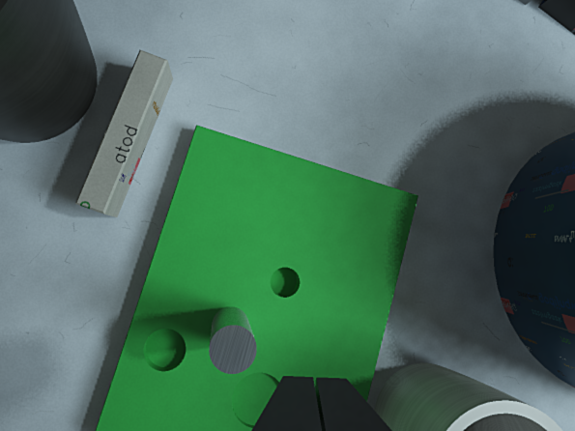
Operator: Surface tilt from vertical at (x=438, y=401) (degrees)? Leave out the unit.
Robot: 2
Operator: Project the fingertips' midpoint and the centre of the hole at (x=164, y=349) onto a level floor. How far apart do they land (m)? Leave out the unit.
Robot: 0.05
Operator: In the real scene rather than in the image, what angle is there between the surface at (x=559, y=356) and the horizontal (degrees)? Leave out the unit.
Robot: 86
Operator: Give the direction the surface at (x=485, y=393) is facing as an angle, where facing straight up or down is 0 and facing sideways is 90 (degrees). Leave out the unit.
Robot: 89
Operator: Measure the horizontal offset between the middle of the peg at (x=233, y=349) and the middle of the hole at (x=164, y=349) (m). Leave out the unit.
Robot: 0.03
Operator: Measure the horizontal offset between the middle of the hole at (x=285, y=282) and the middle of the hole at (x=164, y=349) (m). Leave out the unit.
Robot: 0.06
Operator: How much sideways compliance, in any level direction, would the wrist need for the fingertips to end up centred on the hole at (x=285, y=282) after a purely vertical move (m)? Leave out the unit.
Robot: 0.02
